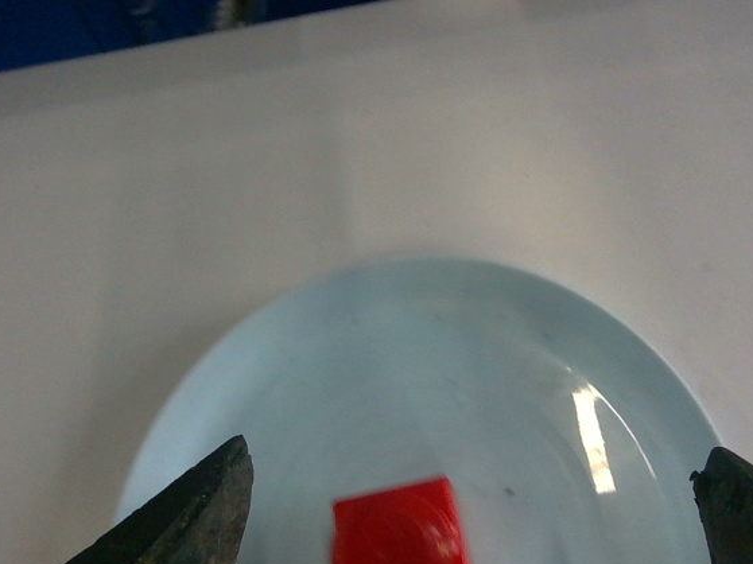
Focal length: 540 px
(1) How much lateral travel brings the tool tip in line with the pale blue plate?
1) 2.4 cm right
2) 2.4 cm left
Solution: 1
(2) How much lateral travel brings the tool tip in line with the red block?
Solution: 1.5 cm left
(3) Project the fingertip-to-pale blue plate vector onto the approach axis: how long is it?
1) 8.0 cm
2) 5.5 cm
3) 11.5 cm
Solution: 1
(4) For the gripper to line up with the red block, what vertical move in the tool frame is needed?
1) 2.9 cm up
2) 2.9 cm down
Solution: 2
